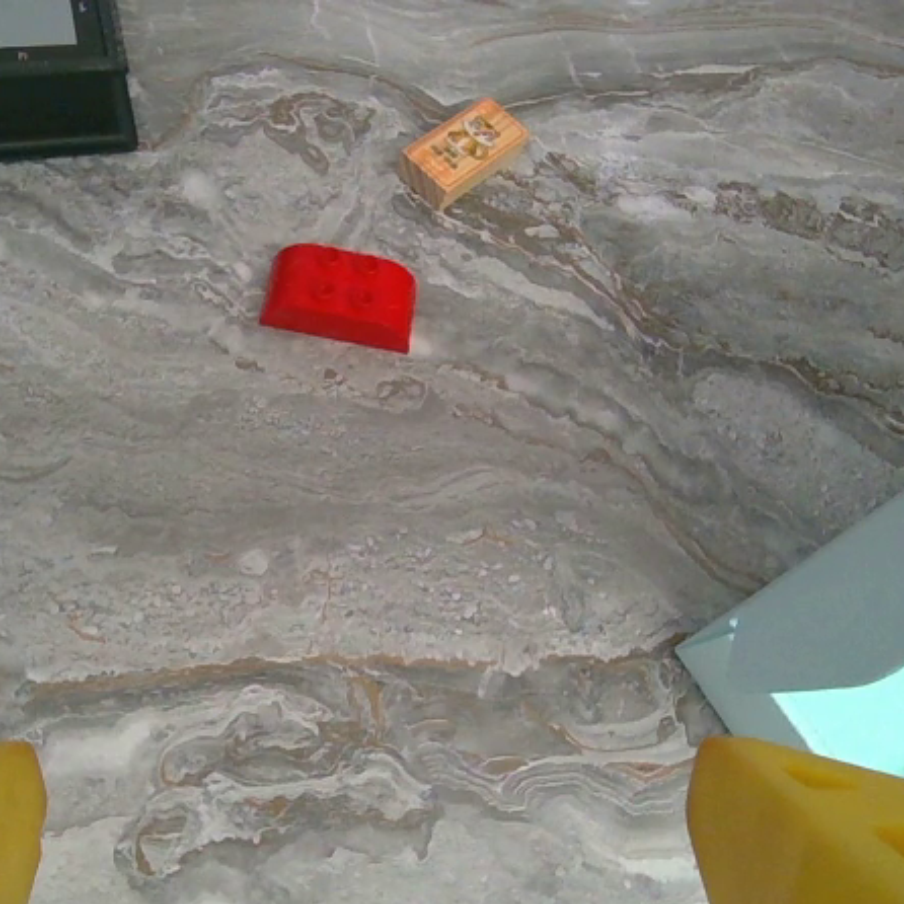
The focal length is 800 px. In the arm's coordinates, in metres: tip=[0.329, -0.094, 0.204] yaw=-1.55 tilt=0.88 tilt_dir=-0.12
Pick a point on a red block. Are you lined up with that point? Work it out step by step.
Red block: pixel (327, 292)
Spot straight below the gripper: (273, 822)
Offset right in the picture ≈ 0.013 m
Offset up in the picture ≈ 0.196 m
Picture right, in the arm's axes = (cos(yaw), sin(yaw)) = (cos(-1.55), sin(-1.55)) = (0.021, -1.000)
Picture up, in the arm's axes = (-sin(yaw), cos(yaw)) = (1.000, 0.021)
Move = offset right × picture right + offset up × picture up = 0.013 × (0.021, -1.000) + 0.196 × (1.000, 0.021) = (0.196, -0.009) m
New position = tip + move = (0.329, -0.094) + (0.196, -0.009) = (0.525, -0.103) m
Length of the move = √(0.196² + (-0.009)²) = 0.196 m
Lined up (within 0.02 m)? 0.196 ≥ 0.02, so no
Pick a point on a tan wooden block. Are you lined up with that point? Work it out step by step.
Tan wooden block: pixel (467, 151)
Spot straight below the gripper: (273, 822)
Offset right in the picture ≈ 0.077 m
Offset up in the picture ≈ 0.285 m
Picture right, in the arm's axes = (cos(yaw), sin(yaw)) = (cos(-1.55), sin(-1.55)) = (0.021, -1.000)
Picture up, in the arm's axes = (-sin(yaw), cos(yaw)) = (1.000, 0.021)
Move = offset right × picture right + offset up × picture up = 0.077 × (0.021, -1.000) + 0.285 × (1.000, 0.021) = (0.287, -0.071) m
New position = tip + move = (0.329, -0.094) + (0.287, -0.071) = (0.616, -0.165) m
Length of the move = √(0.287² + (-0.071)²) = 0.296 m
Lined up (within 0.02 m)? 0.296 ≥ 0.02, so no
